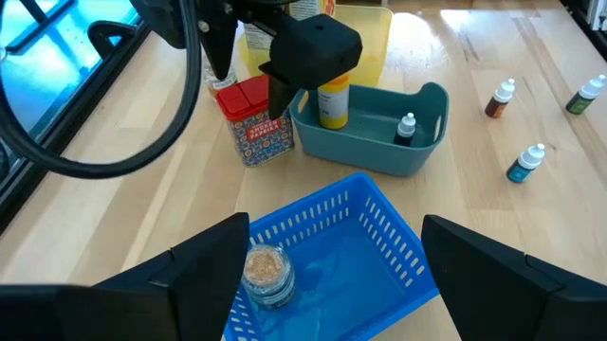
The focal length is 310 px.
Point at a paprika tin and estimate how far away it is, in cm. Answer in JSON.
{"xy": [262, 135], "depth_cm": 32.3}
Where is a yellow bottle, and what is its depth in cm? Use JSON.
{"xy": [334, 91], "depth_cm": 32.9}
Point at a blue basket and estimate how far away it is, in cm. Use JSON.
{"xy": [342, 232], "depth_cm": 29.4}
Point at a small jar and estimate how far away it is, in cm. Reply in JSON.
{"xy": [268, 275], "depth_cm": 22.0}
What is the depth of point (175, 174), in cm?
35.1
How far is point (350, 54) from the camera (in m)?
0.21
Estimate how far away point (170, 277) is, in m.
0.06
